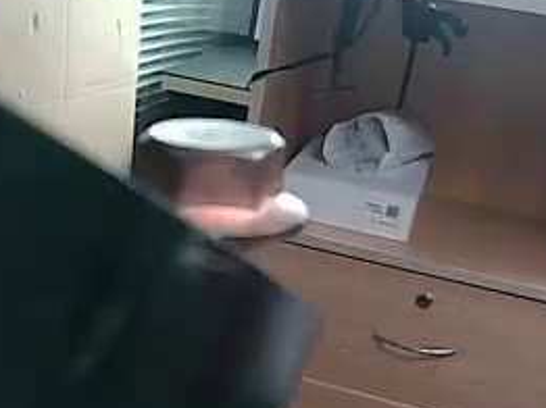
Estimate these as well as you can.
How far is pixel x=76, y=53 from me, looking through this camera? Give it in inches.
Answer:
50.6 inches
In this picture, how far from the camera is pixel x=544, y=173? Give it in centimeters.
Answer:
130.2 centimeters
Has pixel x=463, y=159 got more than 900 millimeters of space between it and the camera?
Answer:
Yes
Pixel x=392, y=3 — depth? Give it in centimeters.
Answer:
127.6 centimeters
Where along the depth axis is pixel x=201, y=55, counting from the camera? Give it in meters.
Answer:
1.730 meters
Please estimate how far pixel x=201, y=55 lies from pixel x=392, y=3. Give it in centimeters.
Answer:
53.7 centimeters
